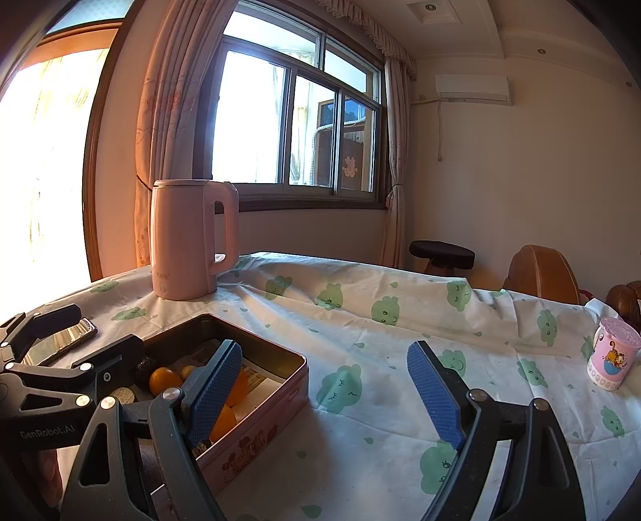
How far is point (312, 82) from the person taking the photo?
4.605 feet

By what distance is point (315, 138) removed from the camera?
5.281ft

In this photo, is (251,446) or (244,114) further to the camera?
(244,114)

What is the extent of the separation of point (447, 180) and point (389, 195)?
0.641 meters

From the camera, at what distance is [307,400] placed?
20.8 centimetres

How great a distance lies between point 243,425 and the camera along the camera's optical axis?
13.2 cm

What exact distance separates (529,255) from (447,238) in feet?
3.853

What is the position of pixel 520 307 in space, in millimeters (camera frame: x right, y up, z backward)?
(321, -50, -304)

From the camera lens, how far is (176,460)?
0.041 metres

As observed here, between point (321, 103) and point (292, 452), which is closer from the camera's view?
point (292, 452)

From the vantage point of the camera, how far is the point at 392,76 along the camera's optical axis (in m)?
1.701

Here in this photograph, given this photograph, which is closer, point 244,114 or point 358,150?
point 244,114

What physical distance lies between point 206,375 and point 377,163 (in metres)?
2.399

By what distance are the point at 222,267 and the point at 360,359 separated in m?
0.290

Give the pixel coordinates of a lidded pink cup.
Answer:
[612, 353]

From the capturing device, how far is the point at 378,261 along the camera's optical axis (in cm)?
239.4

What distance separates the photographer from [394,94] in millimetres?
1777

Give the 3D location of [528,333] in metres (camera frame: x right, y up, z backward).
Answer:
(0.316, -0.088, -0.273)
